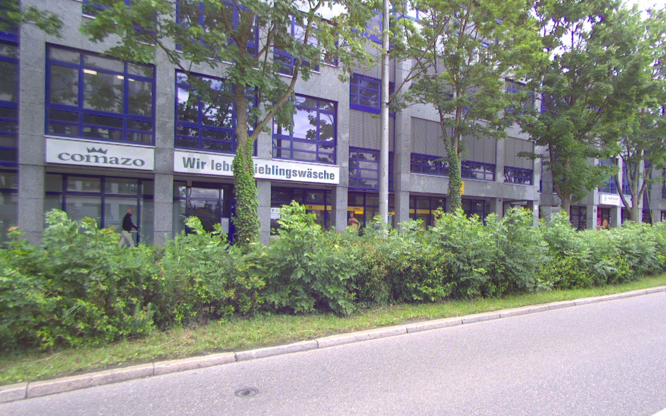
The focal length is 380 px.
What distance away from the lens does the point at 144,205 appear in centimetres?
1584

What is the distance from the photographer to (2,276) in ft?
12.4

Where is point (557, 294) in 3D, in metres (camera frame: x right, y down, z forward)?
(4.73, 1.77, 8.04)

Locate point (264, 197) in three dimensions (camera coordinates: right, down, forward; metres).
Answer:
(-2.79, -0.42, 15.70)

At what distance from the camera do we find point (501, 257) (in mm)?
7935

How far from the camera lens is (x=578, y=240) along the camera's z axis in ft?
30.9

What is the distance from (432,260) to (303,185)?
43.4ft

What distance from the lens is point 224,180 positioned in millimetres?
17466

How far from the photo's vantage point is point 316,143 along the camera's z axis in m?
17.1

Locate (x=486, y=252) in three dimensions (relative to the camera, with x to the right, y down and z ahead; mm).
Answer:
(3040, 852, 7547)

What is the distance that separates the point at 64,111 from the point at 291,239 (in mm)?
10978

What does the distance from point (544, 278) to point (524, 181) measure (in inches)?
765

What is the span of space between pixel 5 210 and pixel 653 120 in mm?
30536

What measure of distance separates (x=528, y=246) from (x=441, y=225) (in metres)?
2.31

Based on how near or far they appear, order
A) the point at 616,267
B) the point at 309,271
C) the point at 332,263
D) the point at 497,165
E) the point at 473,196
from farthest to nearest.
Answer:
the point at 473,196 > the point at 497,165 > the point at 616,267 > the point at 332,263 > the point at 309,271

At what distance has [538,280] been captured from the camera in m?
8.74

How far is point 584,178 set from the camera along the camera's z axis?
20362 mm

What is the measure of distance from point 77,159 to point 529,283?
43.4 feet

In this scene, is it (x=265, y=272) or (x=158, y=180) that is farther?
(x=158, y=180)

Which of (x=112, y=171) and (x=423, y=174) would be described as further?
(x=423, y=174)

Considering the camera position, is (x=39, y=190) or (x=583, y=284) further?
(x=39, y=190)

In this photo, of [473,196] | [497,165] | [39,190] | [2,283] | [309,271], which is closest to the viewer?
[2,283]

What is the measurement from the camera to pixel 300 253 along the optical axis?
5.51m
